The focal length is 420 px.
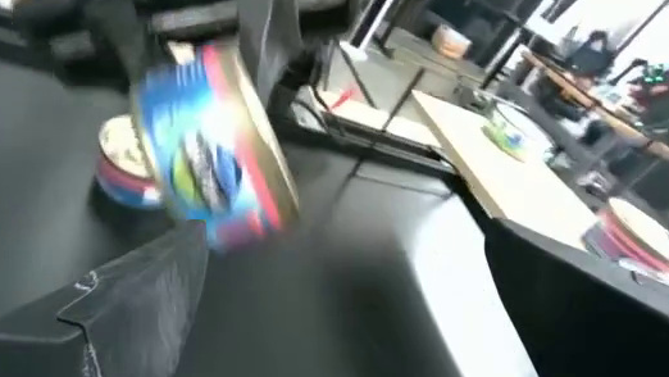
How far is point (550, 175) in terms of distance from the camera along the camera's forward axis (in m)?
0.548

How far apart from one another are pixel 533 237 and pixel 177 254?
0.077 metres

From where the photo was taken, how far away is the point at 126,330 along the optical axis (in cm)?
6.8

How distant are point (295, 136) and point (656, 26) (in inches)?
169.41

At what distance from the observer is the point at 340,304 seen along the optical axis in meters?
0.407

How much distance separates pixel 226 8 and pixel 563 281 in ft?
0.699

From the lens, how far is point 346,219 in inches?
20.32

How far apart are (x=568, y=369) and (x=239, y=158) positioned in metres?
0.107

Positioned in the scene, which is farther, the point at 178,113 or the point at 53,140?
the point at 53,140

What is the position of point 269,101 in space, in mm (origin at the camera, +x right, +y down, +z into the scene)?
(-89, -119, 567)

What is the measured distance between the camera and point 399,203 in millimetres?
613

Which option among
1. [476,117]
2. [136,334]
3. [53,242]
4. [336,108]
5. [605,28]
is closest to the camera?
[136,334]

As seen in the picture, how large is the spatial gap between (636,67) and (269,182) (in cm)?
420.4

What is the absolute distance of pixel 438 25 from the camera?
4744 mm

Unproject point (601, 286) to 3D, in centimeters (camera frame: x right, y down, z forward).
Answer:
(4.5, 1.7, 7.3)

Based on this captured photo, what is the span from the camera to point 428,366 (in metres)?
0.407

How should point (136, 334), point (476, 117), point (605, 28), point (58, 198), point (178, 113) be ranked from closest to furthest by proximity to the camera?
point (136, 334)
point (178, 113)
point (58, 198)
point (476, 117)
point (605, 28)

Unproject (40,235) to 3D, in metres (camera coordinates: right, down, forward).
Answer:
(-0.222, 0.036, 0.305)

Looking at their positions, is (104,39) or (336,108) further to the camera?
(336,108)

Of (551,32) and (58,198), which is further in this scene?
(551,32)

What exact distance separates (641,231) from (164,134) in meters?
0.429

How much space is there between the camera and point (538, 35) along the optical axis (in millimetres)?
3916

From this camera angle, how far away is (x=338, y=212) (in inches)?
20.47
